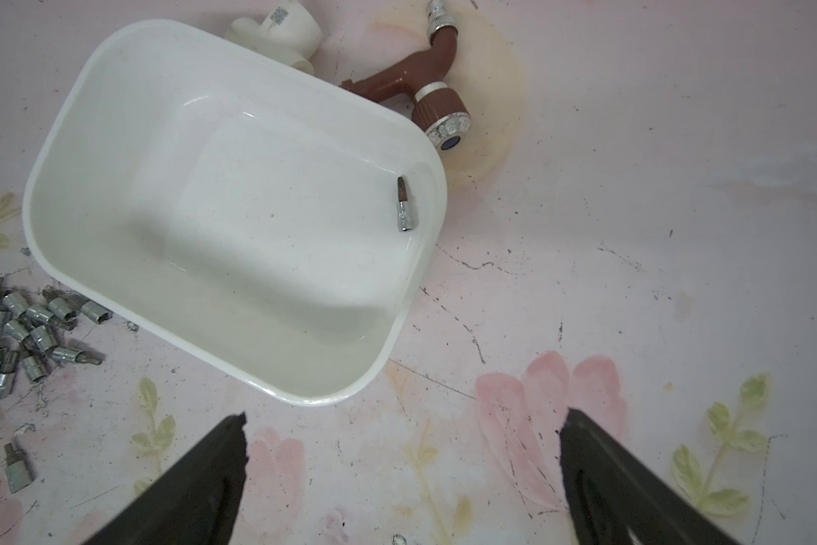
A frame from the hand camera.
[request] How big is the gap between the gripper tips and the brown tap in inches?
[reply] approx. 8.5 in
